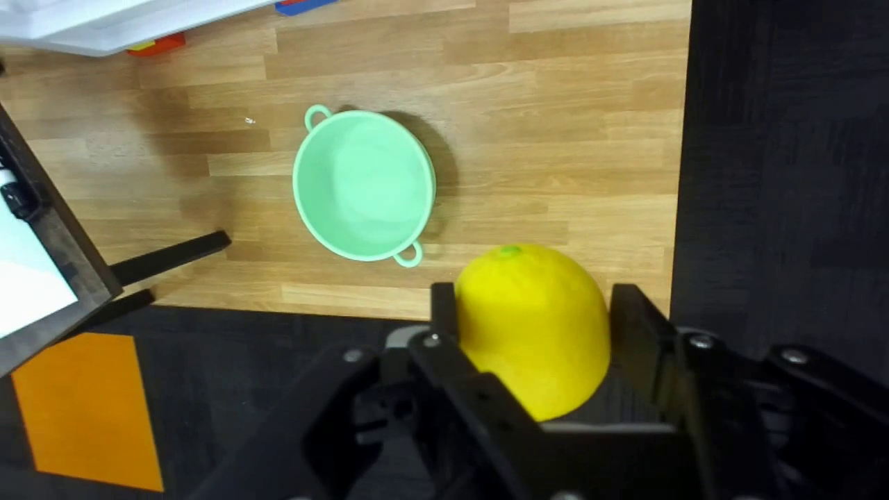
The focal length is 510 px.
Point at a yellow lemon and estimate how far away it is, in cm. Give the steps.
Pixel: (532, 311)
Edge pixels: (469, 264), (601, 380)
Size in the image = sqrt((601 - 469)^2 + (380 - 264)^2) = 176 px
Physical size ≈ 5.5 cm
Distance = focal length * physical size / size in the image = 510 * 5.5 / 176 = 15.9 cm
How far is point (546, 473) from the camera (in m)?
0.074
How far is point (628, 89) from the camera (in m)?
0.492
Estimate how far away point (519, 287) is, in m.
0.155
